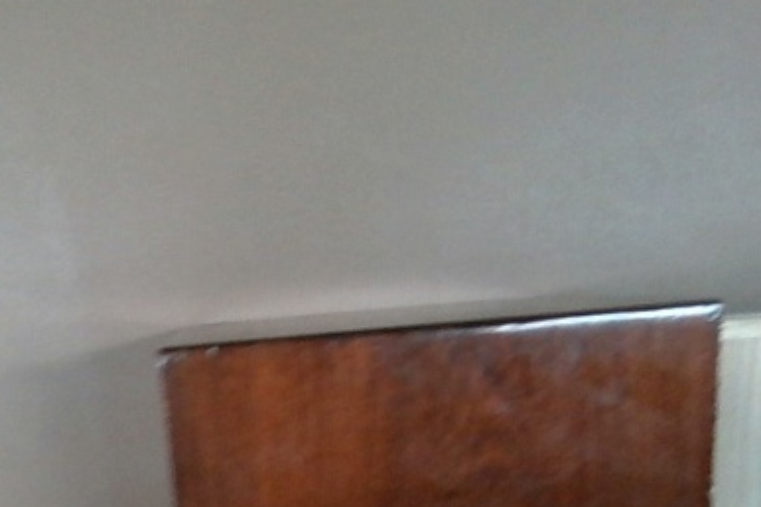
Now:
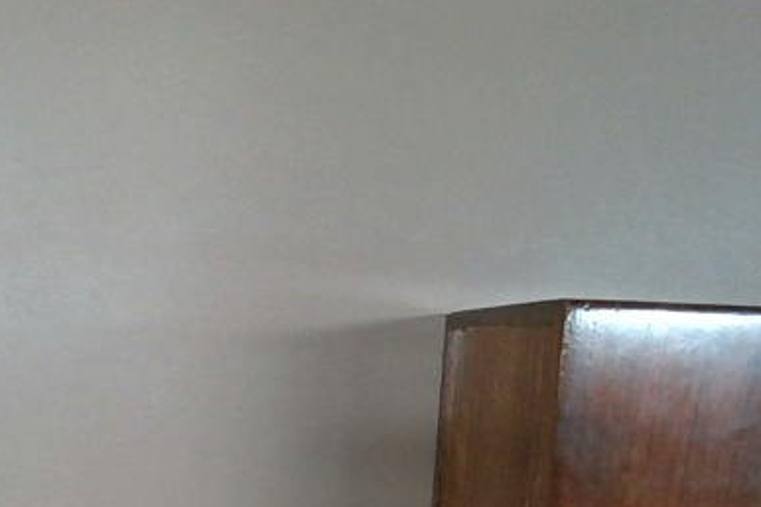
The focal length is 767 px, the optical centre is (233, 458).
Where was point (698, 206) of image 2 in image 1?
[436, 179]
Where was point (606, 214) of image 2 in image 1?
[338, 201]
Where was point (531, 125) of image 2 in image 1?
[243, 118]
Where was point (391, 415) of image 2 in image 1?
[149, 437]
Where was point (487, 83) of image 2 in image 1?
[190, 81]
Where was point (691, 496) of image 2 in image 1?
out of view
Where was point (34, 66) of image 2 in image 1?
out of view
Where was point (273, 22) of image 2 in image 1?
out of view
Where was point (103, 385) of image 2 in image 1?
out of view
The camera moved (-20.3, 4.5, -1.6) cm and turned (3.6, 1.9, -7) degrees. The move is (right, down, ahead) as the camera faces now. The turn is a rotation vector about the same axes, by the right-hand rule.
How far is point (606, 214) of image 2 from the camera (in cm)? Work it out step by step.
Same point in image 1: (338, 201)
Lens distortion: small
With the camera's turn undone = (338, 201) rotated by (-3.6, -1.9, 7) degrees = (337, 267)
Disparity in x = 337 − 606 = -269 px
Pixels from centre = 337 − 233 = 104 px
Depth = (focal length × move right − pixels from centre × move ahead) ÷ disparity = (767 × (-20.3) − 104 × (-1.6)) ÷ (-269) = (-15570.1 − (-166.4)) ÷ (-269) = -15403.7 ÷ (-269) = 57.3 cm
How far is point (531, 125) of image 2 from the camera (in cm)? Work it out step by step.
Same point in image 1: (243, 118)
Lens distortion: small
With the camera's turn undone = (243, 118) rotated by (-3.6, -1.9, 7) degrees = (255, 176)
Disparity in x = 255 − 531 = -276 px
Pixels from centre = 255 − 233 = 22 px
Depth = (focal length × move right − pixels from centre × move ahead) ÷ disparity = (767 × (-20.3) − 22 × (-1.6)) ÷ (-276) = (-15570.1 − (-35.2)) ÷ (-276) = -15534.9 ÷ (-276) = 56.3 cm
